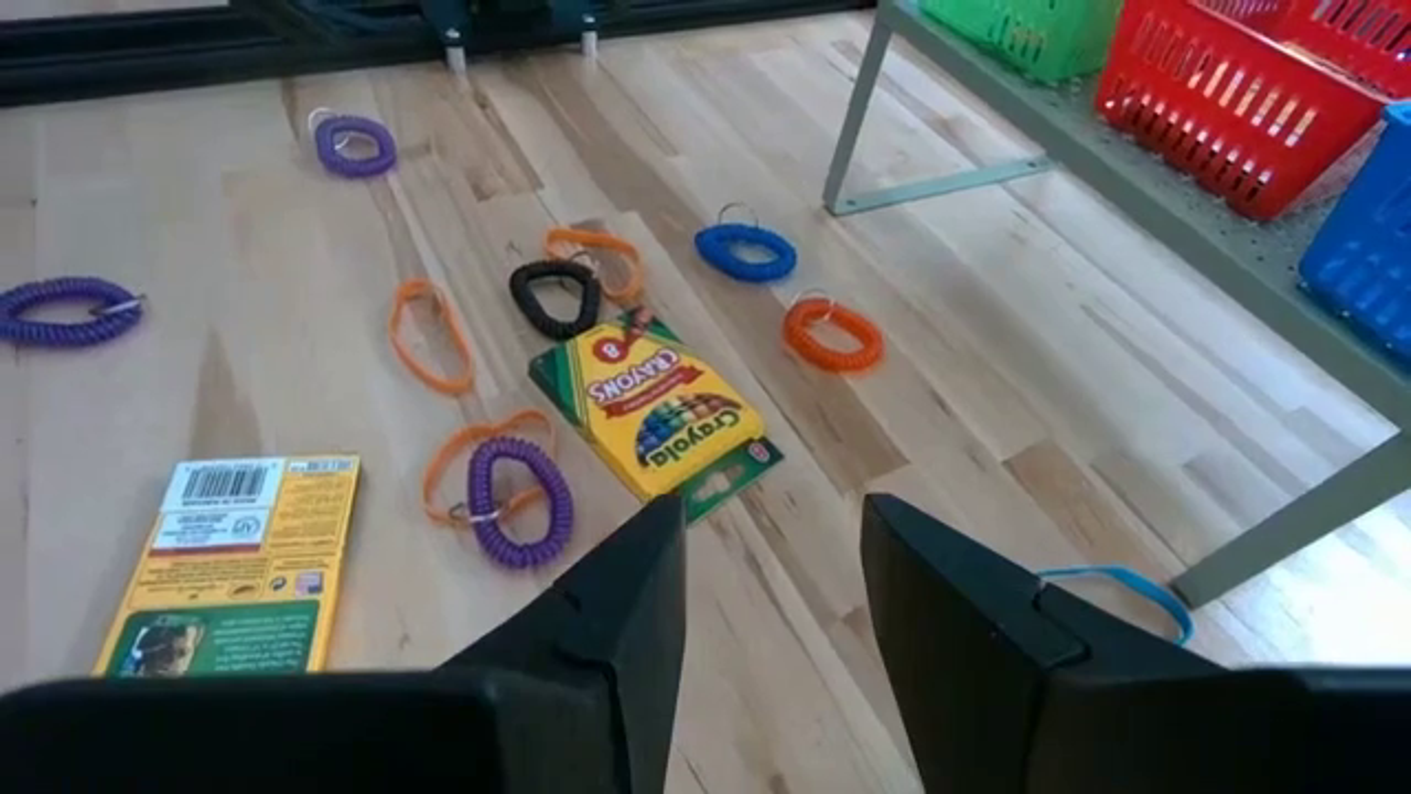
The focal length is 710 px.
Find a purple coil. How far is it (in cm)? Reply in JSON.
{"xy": [516, 554], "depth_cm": 28.7}
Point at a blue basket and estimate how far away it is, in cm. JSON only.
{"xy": [1354, 267], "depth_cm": 22.9}
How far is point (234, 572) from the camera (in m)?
0.265
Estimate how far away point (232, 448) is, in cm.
30.9
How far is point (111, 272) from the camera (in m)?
0.363
